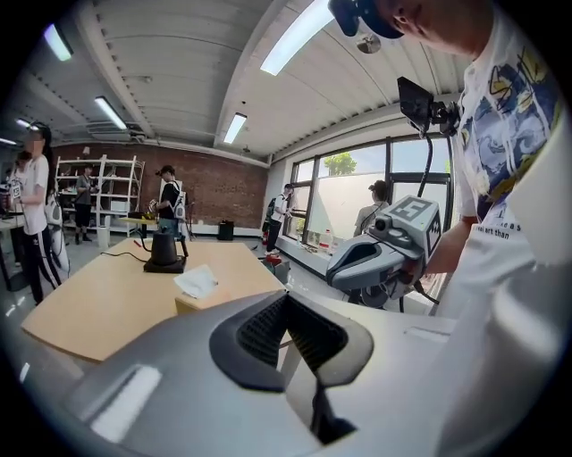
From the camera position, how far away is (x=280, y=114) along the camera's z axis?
2.075 meters

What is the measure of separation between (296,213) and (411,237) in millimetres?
3545

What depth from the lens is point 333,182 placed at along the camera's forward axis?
8.890 ft

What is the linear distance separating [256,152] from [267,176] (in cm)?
92.5

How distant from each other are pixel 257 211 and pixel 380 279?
4.691m

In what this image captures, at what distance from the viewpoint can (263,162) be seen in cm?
410.9

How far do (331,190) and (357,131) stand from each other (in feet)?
4.153

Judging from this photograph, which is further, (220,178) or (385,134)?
(220,178)

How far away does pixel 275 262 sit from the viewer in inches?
72.90

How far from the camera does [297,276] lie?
93.97 inches

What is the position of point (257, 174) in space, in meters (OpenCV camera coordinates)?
(-0.961, -1.830, 4.374)

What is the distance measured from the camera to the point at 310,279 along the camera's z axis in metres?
2.310

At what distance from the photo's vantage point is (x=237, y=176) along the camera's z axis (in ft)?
13.211

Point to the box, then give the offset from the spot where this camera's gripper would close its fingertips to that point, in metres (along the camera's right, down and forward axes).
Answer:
[198, 300], offset (-0.250, 0.148, 0.200)

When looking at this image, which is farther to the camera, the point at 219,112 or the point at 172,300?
the point at 219,112

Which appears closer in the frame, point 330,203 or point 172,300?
point 172,300

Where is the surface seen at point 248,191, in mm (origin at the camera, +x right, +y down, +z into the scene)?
(-1240, -1223, 4338)

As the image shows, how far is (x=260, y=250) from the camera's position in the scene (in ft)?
11.381
